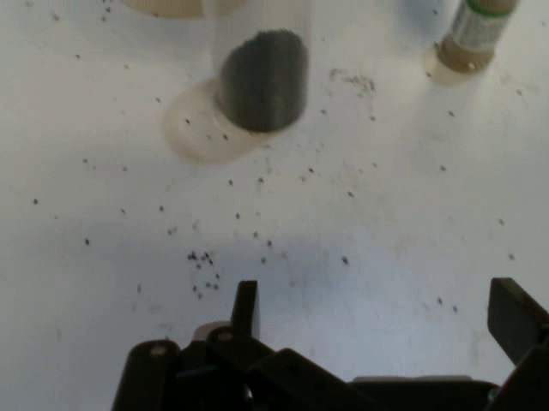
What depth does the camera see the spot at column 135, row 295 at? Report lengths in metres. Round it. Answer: 0.33
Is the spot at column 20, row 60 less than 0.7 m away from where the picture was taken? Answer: Yep.
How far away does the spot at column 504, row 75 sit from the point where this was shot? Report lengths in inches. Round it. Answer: 15
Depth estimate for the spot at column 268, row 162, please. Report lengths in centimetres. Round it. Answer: 36
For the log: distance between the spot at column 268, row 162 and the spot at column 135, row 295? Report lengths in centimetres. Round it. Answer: 13
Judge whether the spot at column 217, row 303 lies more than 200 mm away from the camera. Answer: Yep.
